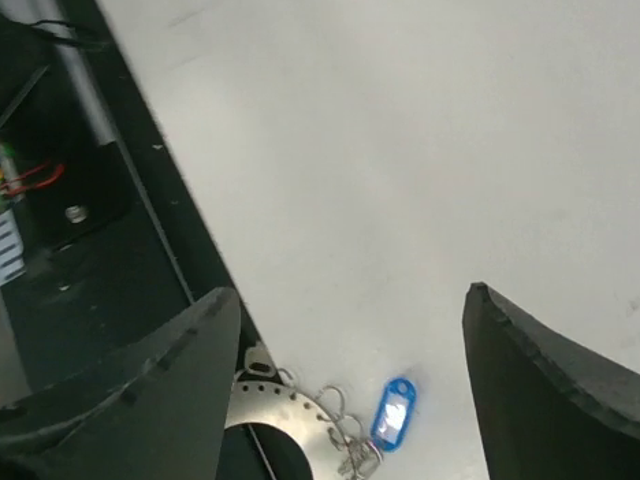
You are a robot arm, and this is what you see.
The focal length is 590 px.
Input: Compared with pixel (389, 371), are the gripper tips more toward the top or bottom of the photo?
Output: top
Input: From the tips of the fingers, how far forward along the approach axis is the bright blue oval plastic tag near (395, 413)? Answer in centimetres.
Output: 6.9 centimetres
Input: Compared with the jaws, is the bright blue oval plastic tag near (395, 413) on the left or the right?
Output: right
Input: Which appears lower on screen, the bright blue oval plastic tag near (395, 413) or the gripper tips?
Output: the bright blue oval plastic tag near (395, 413)
